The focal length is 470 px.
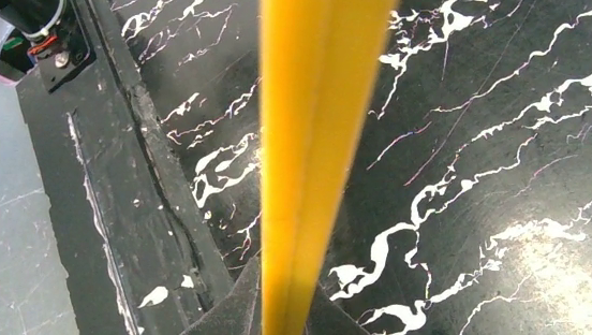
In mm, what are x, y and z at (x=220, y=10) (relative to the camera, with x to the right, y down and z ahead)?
(-72, -147, 448)

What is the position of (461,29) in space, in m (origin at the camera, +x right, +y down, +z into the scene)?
(0.117, -0.097, 0.340)

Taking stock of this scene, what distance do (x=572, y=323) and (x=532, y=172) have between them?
9.1 cm

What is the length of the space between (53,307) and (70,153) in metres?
0.155

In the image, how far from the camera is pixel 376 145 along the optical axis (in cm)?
33.6

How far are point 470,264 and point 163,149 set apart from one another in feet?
0.901

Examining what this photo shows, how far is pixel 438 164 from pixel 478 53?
0.276 feet

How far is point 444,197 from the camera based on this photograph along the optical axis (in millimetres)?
304

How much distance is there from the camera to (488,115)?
0.311m

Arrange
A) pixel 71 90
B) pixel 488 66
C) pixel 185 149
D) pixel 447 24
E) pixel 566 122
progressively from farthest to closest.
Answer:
pixel 71 90 > pixel 185 149 > pixel 447 24 > pixel 488 66 > pixel 566 122

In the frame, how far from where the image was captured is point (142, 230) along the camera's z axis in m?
0.400

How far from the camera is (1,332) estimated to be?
428 millimetres

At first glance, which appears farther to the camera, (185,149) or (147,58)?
(147,58)

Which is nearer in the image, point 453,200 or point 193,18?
point 453,200

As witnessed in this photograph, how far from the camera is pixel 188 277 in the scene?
0.366m

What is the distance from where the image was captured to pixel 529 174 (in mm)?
289

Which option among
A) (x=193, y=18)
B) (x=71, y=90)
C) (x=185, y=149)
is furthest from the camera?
(x=71, y=90)

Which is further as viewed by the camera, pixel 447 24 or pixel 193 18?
pixel 193 18

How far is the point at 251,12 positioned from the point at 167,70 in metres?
0.097

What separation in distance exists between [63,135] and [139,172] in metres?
0.122

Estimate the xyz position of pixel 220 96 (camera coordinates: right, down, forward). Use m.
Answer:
(-0.067, -0.062, 0.412)

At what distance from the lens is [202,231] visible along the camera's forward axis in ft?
1.227

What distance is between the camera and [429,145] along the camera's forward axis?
1.050 ft
